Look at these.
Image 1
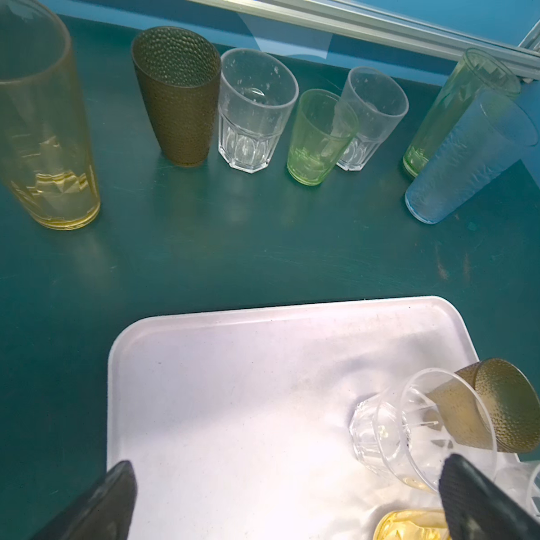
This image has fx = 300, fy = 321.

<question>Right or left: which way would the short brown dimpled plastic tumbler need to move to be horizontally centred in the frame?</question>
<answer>Right</answer>
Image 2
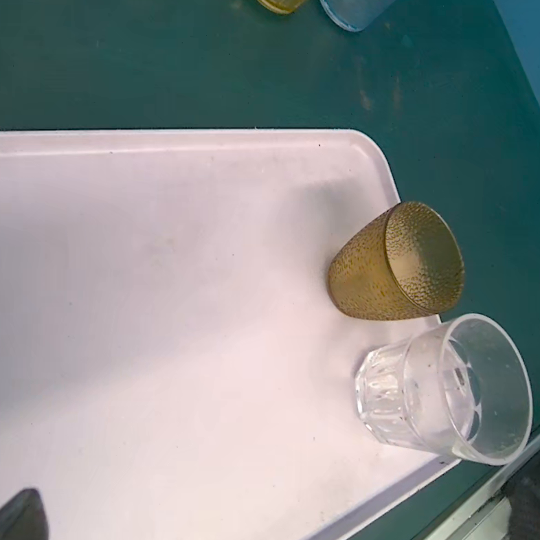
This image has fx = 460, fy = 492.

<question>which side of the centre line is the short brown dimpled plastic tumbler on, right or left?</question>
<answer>Right</answer>
